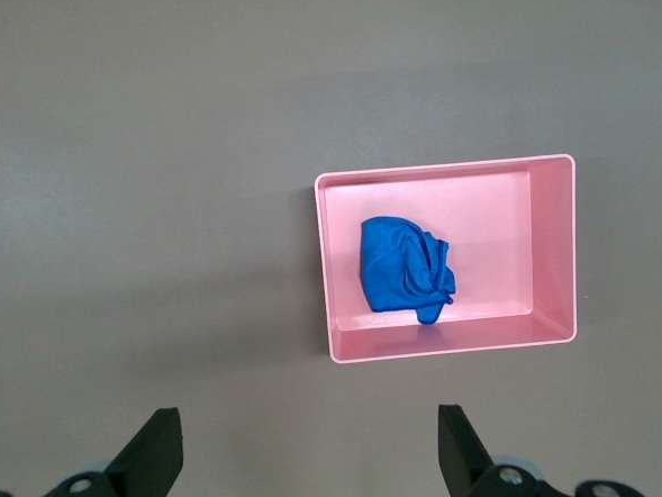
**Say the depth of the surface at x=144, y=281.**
63.2 cm.

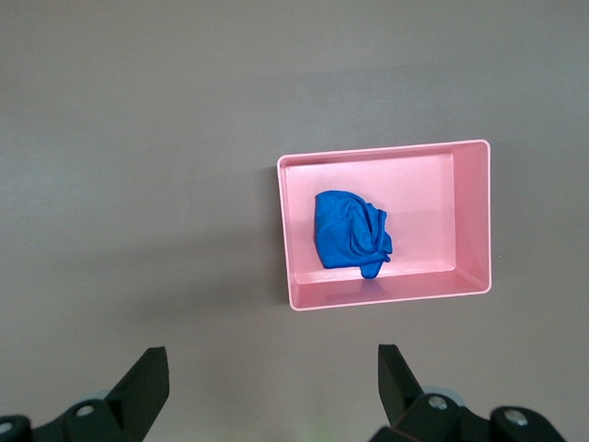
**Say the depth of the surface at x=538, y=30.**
59.2 cm.

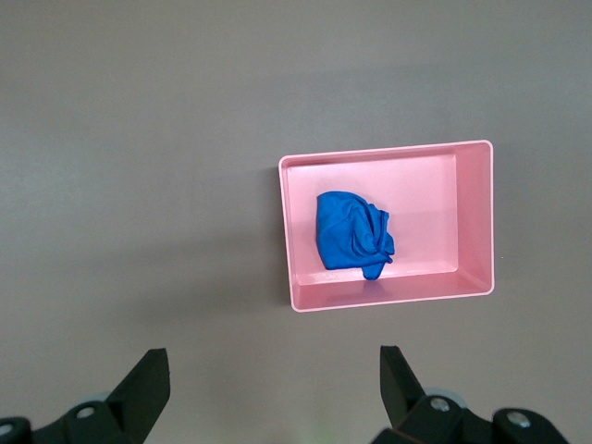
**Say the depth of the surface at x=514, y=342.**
67.1 cm.

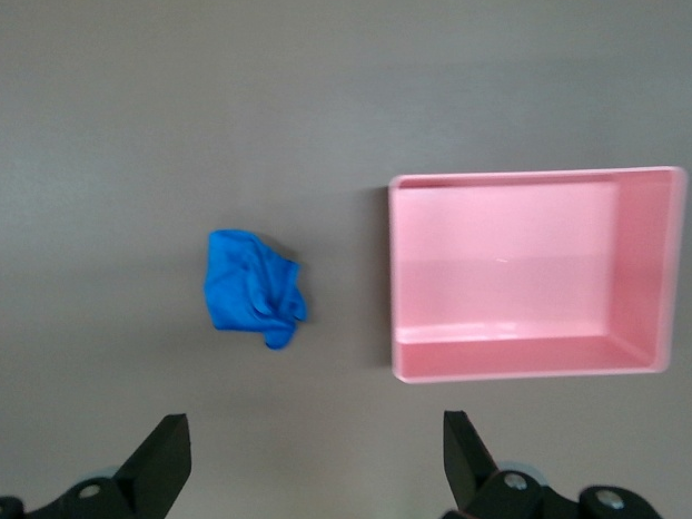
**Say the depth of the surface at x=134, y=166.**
54.7 cm.

